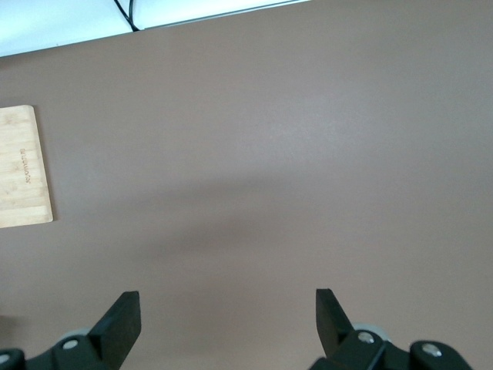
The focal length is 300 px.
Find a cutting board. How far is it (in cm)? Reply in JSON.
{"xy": [22, 165], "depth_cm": 59.5}
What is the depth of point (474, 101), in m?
0.552
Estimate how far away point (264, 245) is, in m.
0.602
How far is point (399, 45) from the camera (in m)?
0.549
